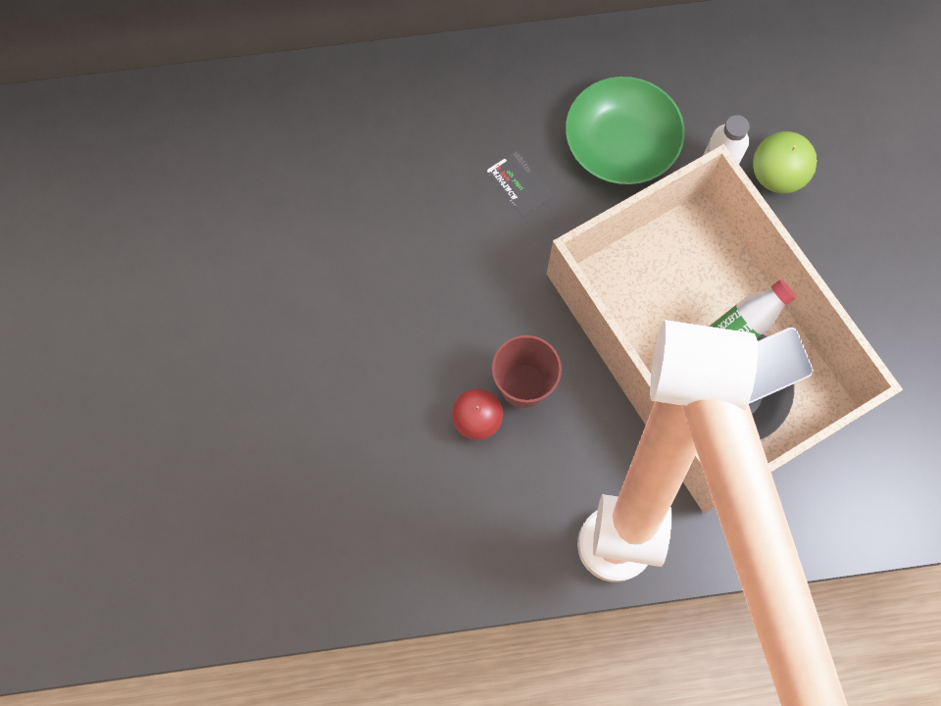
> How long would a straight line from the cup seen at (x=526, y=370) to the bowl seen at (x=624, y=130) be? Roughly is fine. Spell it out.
thirty-eight centimetres
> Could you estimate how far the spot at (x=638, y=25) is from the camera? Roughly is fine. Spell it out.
one hundred fifty-nine centimetres
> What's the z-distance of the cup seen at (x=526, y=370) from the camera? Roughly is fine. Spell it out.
one hundred forty-four centimetres
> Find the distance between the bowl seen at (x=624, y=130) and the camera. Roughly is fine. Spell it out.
one hundred fifty-four centimetres
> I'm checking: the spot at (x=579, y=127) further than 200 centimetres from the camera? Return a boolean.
false
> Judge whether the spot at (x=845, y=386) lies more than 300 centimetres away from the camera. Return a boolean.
false
